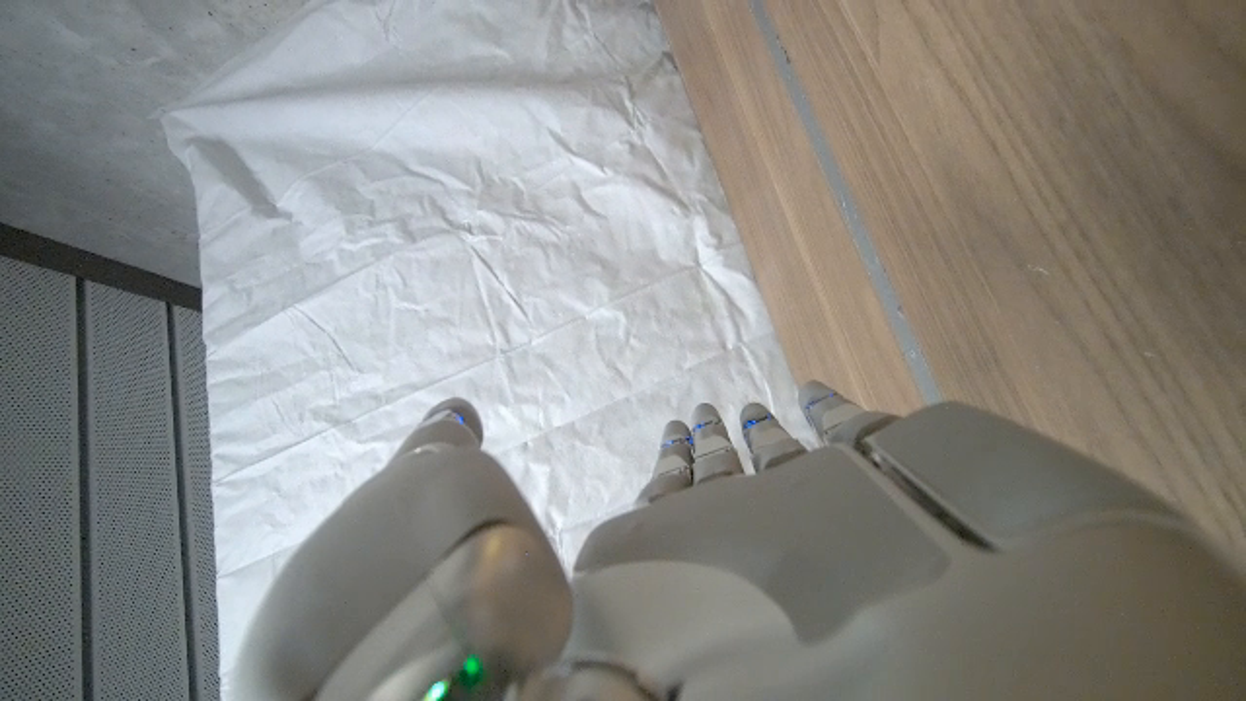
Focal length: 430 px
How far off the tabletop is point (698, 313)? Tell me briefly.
Measured up from the tabletop, point (698, 313) is at 82 millimeters.
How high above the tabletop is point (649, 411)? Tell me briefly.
Measured up from the tabletop, point (649, 411) is at 179 millimeters.
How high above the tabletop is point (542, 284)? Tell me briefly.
Relative to the tabletop, the height of point (542, 284) is 272 millimeters.
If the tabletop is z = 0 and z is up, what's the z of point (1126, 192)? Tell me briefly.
Relative to the tabletop, the height of point (1126, 192) is 0 millimeters.
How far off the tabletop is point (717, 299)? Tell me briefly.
Measured up from the tabletop, point (717, 299) is at 53 millimeters.
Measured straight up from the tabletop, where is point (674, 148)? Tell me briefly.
Measured up from the tabletop, point (674, 148) is at 43 millimeters.
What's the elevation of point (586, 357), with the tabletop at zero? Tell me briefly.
Point (586, 357) is 240 millimeters above the tabletop.
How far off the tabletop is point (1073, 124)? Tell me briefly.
Point (1073, 124) is 0 millimeters above the tabletop.
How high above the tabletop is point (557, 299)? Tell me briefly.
Point (557, 299) is 258 millimeters above the tabletop.
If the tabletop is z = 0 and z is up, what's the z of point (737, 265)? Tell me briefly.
Point (737, 265) is 15 millimeters above the tabletop.
